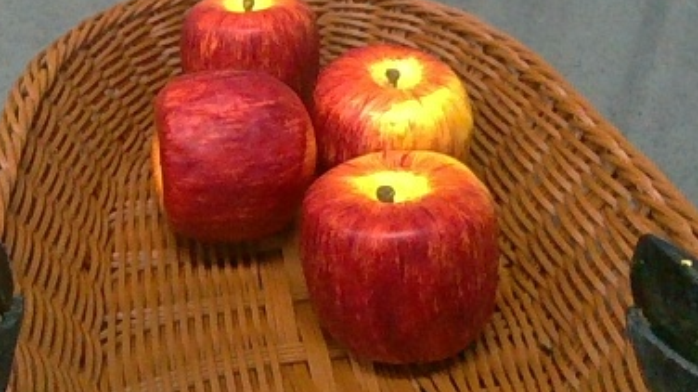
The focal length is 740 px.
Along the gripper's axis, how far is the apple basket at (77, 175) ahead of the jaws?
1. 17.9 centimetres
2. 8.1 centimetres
1

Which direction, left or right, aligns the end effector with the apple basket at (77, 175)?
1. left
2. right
1

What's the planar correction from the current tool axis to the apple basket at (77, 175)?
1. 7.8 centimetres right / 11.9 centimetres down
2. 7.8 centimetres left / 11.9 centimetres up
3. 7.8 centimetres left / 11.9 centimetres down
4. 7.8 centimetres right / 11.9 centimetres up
3

